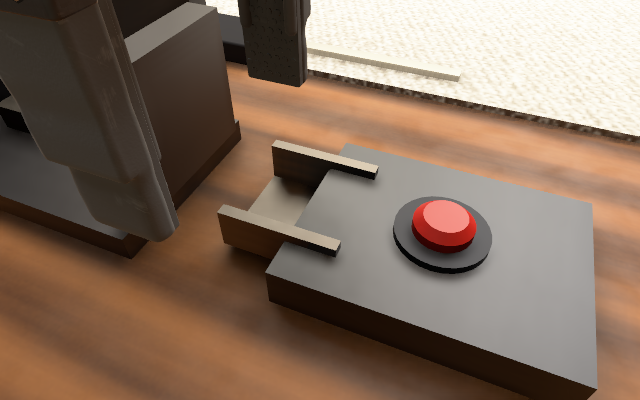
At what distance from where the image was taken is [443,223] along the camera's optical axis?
0.638 ft

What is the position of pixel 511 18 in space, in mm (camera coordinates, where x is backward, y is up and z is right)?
(-426, 173, 182)

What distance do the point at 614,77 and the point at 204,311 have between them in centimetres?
34.5

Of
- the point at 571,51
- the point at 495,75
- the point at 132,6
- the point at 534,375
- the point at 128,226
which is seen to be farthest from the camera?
the point at 571,51

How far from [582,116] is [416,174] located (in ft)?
0.498

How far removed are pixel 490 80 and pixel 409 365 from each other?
24.2 centimetres

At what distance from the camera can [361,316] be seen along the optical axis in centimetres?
18.4

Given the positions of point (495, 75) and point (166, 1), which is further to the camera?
point (495, 75)

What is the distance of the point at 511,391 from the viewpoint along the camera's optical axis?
0.177 meters

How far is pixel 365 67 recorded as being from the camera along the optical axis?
1.168 ft

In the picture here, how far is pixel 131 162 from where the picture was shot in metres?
0.118

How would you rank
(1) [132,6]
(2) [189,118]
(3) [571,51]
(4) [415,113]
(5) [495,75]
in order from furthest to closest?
(3) [571,51], (5) [495,75], (4) [415,113], (1) [132,6], (2) [189,118]

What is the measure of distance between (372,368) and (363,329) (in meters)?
0.016

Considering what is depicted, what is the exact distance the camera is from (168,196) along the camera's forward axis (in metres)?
0.138

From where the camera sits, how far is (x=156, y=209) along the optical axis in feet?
0.438

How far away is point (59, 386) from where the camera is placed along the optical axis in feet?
0.585

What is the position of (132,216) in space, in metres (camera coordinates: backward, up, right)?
(-0.134, -0.005, -0.056)

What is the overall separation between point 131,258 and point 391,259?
129mm

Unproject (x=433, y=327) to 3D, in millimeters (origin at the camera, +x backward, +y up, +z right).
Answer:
(-173, -49, 44)

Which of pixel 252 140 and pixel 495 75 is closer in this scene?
pixel 252 140

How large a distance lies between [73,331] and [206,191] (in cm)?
9.9

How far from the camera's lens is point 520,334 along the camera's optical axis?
0.171 m
